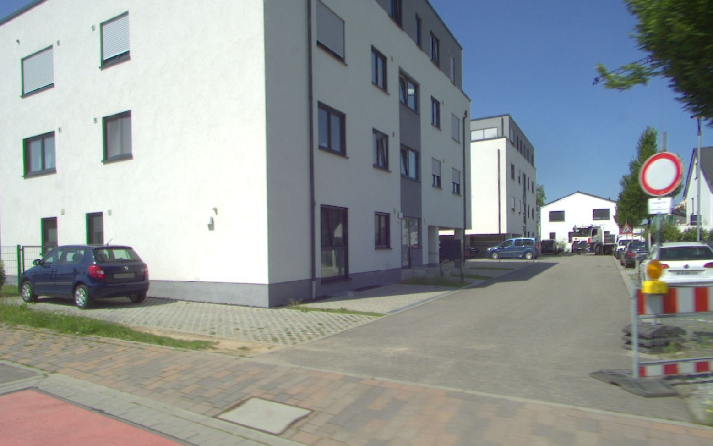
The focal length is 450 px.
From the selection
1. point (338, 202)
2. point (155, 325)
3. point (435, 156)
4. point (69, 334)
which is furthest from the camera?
point (435, 156)

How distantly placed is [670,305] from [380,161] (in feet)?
41.3

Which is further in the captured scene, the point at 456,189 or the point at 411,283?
the point at 456,189

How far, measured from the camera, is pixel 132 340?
22.8ft

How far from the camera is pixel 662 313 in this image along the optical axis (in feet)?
15.6

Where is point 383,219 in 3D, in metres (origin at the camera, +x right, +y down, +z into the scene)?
(0.99, -0.11, 16.85)

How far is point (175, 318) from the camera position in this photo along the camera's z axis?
29.4ft

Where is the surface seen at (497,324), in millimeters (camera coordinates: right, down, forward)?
(2722, 1880, 8719)

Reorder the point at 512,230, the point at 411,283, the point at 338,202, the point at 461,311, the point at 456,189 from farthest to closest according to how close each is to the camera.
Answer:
the point at 512,230 → the point at 456,189 → the point at 411,283 → the point at 338,202 → the point at 461,311

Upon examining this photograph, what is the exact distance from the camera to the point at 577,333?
310 inches

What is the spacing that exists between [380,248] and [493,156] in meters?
25.7

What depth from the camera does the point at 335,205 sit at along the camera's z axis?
13.6 metres

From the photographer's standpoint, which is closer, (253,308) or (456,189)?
(253,308)

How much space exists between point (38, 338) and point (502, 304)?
1003 centimetres

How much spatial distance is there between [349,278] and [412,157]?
839 cm

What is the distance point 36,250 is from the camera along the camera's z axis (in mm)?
15872

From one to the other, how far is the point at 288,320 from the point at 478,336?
366 cm

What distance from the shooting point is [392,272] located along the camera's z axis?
679 inches

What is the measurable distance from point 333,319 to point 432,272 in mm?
9987

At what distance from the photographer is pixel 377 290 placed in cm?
1427

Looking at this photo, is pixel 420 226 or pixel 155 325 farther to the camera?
pixel 420 226

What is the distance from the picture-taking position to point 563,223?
6245 centimetres

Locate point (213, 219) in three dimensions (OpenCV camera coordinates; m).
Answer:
(-3.77, -0.09, 11.67)
